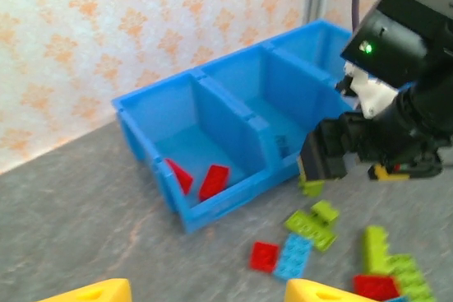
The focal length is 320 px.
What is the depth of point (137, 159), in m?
0.585
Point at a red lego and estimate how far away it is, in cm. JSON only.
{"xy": [265, 253], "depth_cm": 41.9}
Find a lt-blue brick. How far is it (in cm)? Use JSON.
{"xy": [293, 258], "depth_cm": 41.1}
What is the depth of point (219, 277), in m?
0.422
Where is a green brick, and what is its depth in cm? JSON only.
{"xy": [407, 273], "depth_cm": 39.3}
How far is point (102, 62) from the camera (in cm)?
61.8
